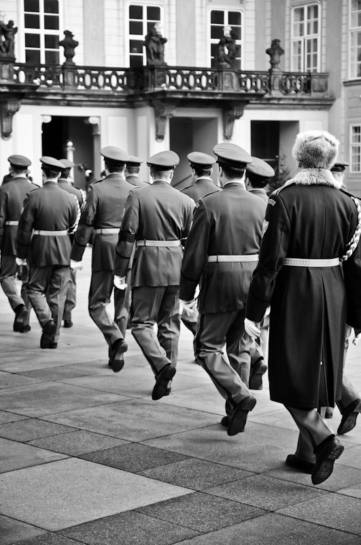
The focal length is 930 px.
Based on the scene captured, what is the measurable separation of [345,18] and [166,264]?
936 inches

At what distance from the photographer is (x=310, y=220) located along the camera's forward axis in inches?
196

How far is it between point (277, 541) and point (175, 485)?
36.4 inches

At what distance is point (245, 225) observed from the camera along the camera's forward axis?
6324 millimetres

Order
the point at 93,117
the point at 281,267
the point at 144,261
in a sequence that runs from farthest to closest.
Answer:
the point at 93,117 → the point at 144,261 → the point at 281,267

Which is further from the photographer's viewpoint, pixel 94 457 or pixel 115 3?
pixel 115 3

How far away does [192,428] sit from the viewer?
6199mm

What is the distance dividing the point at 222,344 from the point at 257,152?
26825 millimetres

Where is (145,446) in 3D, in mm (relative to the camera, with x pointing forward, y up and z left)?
(5723, -1069, 218)

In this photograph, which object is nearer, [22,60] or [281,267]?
[281,267]

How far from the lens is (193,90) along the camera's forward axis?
26328mm

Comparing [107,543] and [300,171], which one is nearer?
[107,543]

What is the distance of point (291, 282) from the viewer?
5.03 m

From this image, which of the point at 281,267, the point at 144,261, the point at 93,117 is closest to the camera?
the point at 281,267

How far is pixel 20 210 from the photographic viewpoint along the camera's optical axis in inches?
428

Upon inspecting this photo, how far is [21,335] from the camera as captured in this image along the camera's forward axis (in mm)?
10344

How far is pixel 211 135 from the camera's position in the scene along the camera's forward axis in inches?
1125

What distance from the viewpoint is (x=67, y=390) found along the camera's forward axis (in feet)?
24.3

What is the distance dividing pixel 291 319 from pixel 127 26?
2512cm

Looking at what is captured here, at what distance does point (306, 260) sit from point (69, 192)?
6160 millimetres

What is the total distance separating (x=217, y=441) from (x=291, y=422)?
735mm

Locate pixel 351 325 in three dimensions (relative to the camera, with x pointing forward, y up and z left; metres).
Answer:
(5.37, -0.31, -0.99)

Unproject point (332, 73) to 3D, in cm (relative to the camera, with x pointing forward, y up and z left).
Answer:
(2964, 632, -485)
